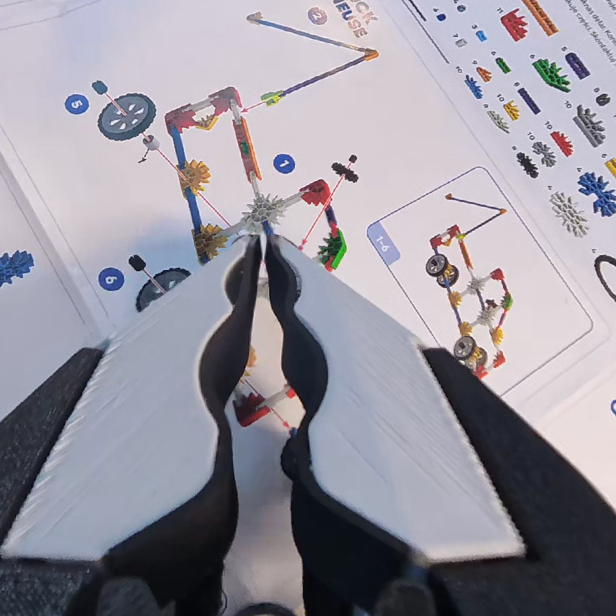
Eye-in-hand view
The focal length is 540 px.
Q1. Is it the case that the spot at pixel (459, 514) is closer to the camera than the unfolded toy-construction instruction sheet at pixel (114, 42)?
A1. yes

